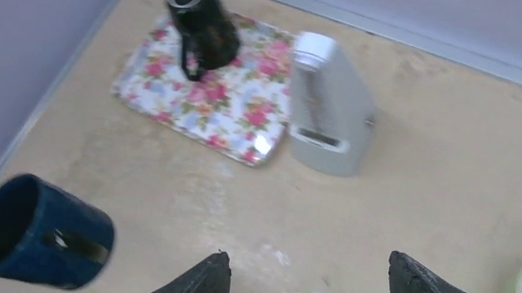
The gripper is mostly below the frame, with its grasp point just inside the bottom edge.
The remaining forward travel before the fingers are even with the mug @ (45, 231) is 5.3 in.
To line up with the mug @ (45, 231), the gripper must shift left.
